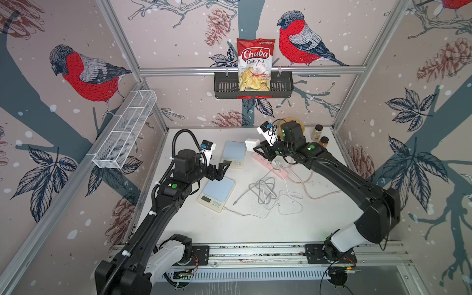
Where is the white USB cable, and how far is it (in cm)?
(266, 216), 85.3 cm
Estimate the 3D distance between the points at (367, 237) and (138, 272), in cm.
56.2
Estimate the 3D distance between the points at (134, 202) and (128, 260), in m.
0.615
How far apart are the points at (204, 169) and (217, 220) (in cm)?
33.4
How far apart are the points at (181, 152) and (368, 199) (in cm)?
54.3
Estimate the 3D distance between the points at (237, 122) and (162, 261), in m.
0.902
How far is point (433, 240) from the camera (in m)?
0.649
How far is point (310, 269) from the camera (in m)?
0.718
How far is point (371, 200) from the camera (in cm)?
43.3
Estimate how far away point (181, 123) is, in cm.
125.0
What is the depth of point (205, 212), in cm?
87.5
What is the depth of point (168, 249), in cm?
58.1
